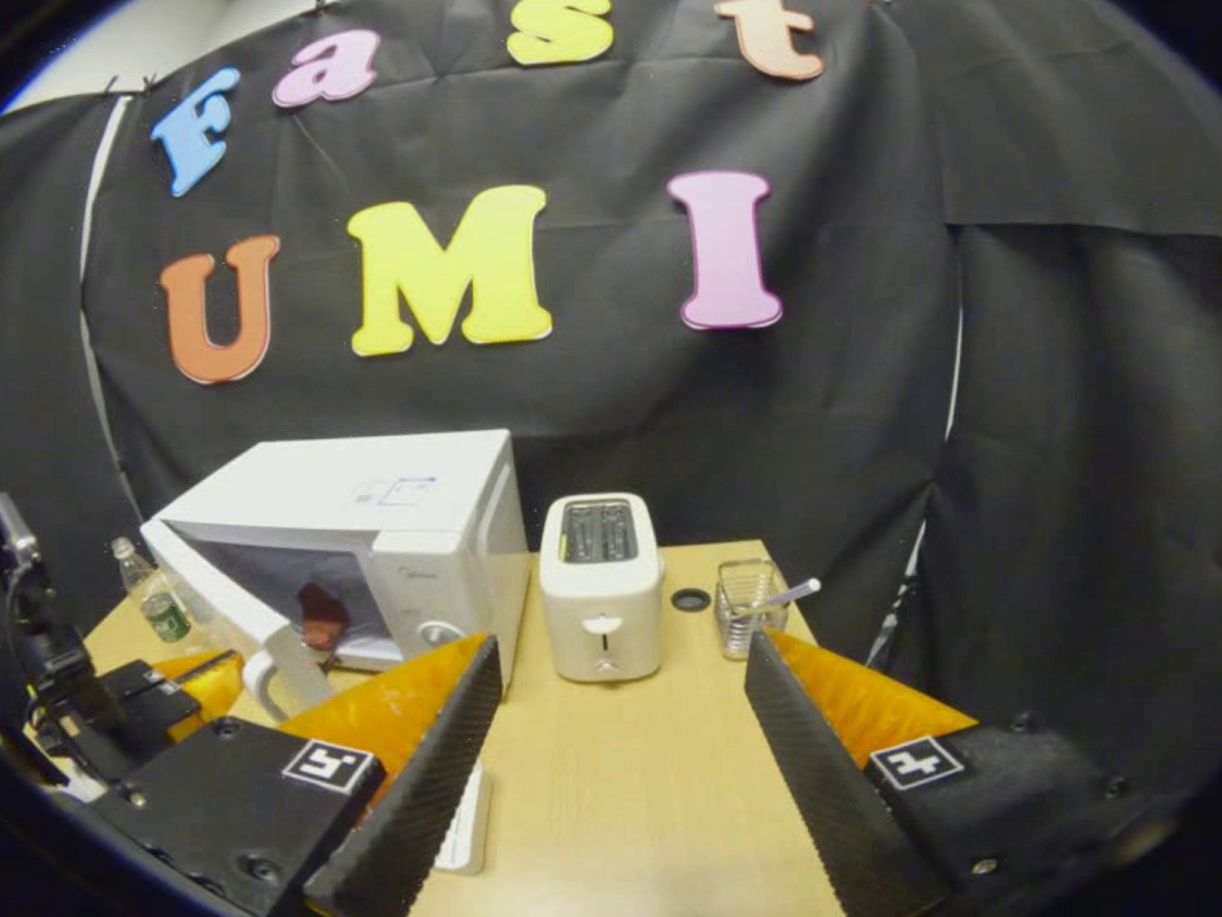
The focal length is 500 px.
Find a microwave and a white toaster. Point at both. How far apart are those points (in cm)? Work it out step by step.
Microwave: at (354, 525), depth: about 41.0 cm
White toaster: at (602, 551), depth: about 52.1 cm
Offset across the image: about 23.1 cm
Depth offset = 52.1 - 41.0 = 11.1 cm
Distance = sqrt(offset across the image^2 + depth offset^2) = sqrt(23.1^2 + 11.1^2) = 25.6 cm
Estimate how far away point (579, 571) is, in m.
0.481
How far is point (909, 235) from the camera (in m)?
0.706
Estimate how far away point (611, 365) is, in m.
0.800
